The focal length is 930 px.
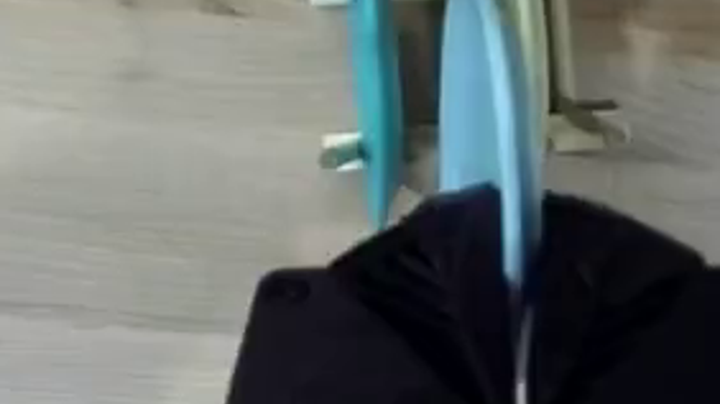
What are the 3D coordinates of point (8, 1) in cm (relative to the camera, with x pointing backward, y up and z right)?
(-41.5, 8.5, -14.5)

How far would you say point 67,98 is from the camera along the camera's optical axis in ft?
1.370

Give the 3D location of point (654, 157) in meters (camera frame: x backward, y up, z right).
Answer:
(-0.386, 0.019, 0.126)

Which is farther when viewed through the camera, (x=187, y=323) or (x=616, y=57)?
(x=187, y=323)

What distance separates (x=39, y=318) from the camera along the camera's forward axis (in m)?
0.432

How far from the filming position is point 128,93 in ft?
1.357

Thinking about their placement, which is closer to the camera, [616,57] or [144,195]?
[616,57]

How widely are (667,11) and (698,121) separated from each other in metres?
0.049

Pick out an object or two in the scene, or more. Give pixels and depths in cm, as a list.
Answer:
- rack (565, 44): 37.9 cm

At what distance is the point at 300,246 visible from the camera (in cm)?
41.3

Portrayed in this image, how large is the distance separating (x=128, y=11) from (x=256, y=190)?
9.2 centimetres

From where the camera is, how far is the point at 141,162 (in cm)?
41.7

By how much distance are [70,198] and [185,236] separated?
0.051 meters

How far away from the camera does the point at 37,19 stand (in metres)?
0.415

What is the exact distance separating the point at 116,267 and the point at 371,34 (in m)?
0.191

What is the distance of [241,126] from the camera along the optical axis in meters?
0.409

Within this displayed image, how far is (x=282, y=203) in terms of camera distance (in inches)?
16.18
